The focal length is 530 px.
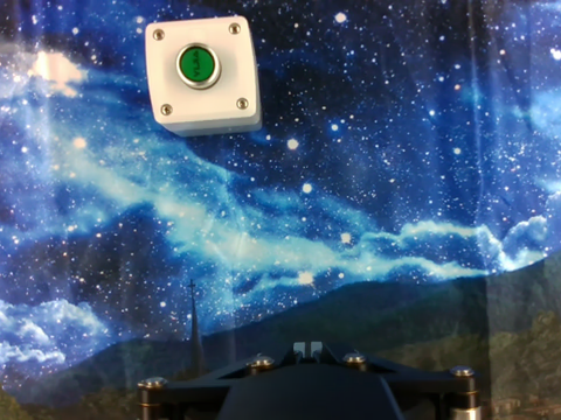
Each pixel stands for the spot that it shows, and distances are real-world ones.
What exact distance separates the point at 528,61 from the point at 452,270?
186mm

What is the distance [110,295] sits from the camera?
0.44 metres

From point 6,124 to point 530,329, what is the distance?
0.47 meters

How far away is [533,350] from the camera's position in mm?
434

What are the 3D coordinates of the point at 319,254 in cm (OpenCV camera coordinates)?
(3.3, 3.8, 43.9)

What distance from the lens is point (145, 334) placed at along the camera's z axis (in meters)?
0.44

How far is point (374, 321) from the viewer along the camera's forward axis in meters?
0.44

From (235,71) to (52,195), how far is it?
0.630 ft

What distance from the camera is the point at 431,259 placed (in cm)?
43.6

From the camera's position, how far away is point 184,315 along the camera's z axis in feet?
1.45

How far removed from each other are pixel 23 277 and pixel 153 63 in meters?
0.21

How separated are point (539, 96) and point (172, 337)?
36.7cm

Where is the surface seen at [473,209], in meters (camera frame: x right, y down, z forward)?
(0.162, -0.001, 0.435)

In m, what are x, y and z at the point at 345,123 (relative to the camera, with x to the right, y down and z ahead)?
(0.054, -0.073, 0.439)

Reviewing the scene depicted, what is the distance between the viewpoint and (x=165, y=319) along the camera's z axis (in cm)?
44.3

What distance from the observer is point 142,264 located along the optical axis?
444 mm

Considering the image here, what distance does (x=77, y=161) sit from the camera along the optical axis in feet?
1.46

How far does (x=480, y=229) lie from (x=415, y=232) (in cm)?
5.5
